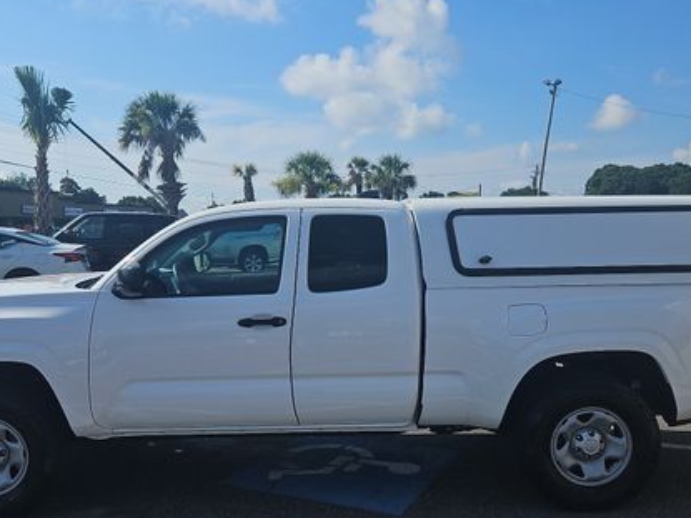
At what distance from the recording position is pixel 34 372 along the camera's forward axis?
4.41m

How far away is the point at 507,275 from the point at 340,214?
3.49ft

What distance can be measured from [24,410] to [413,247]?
246 cm

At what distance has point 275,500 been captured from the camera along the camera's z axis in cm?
462

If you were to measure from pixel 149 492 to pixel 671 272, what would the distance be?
3552mm

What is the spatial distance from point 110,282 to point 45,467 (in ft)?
3.75

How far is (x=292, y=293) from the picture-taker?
14.3 ft

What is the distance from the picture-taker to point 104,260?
16.2 meters

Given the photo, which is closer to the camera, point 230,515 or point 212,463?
point 230,515

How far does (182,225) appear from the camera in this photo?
4.56 meters

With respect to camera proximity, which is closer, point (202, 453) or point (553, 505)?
point (553, 505)

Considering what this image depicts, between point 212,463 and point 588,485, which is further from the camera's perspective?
point 212,463

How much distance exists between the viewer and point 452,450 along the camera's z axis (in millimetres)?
5658

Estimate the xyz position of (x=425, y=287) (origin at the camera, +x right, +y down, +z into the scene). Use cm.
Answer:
(47, 17, 437)

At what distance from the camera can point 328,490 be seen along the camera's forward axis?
4.77 metres

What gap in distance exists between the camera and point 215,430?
4.37 meters

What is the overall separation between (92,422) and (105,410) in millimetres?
112

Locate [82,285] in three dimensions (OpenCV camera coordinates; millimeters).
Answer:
(-1639, 167, 4646)

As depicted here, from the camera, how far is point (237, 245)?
4.56 m

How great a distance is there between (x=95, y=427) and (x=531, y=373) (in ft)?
8.54

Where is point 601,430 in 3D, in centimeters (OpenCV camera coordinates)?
(151, 101, 439)
